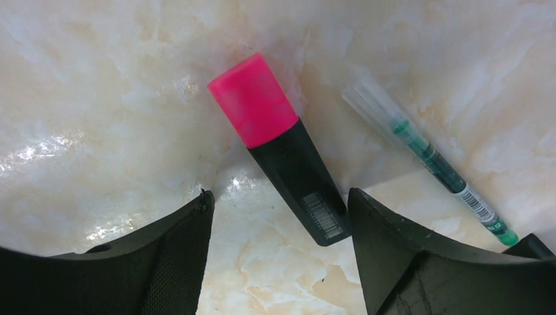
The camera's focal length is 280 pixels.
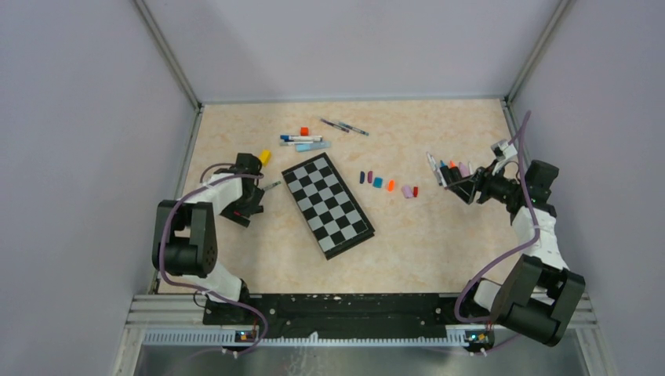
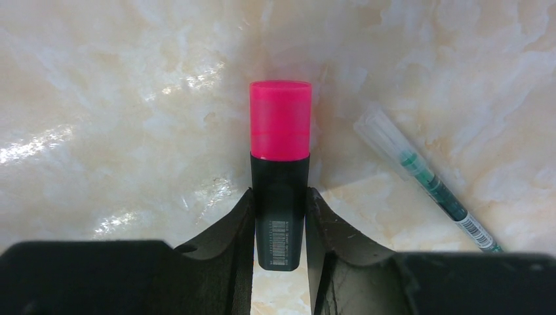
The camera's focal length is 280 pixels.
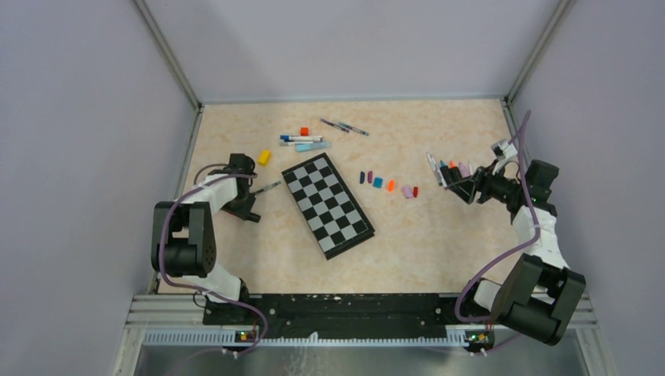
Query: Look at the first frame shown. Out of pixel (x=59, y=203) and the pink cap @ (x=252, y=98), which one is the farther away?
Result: pixel (x=59, y=203)
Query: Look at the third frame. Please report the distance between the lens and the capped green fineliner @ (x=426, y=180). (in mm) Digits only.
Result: 144
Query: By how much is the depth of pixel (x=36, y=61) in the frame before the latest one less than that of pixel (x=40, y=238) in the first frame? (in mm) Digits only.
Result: 43
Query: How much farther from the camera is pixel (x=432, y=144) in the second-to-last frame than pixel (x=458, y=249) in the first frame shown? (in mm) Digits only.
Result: 71
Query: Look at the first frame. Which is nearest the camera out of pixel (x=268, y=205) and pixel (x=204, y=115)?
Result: pixel (x=204, y=115)
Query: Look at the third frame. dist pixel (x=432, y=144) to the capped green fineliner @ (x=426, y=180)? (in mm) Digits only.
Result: 19
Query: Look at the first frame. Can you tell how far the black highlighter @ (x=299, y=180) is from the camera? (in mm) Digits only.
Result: 133
